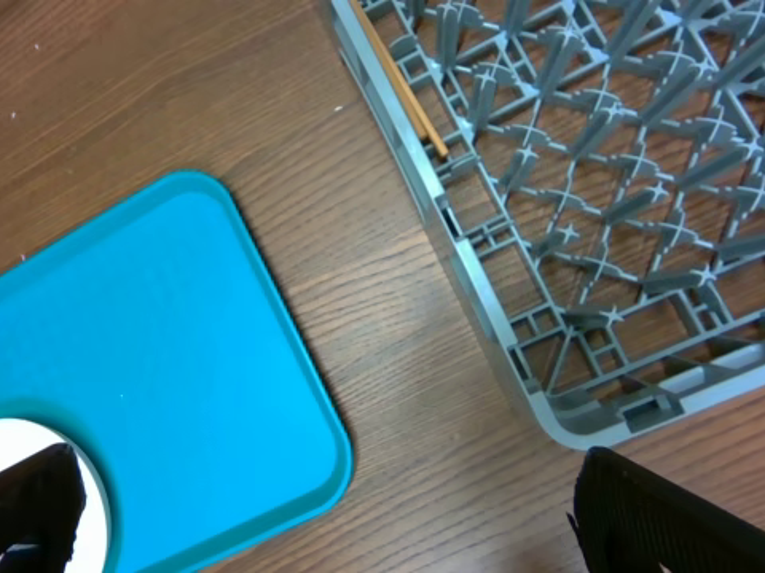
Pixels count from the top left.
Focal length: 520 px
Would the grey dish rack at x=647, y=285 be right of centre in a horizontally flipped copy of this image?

no

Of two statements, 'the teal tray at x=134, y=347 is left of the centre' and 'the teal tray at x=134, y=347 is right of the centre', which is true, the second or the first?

the first

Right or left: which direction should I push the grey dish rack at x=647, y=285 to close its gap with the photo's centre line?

left

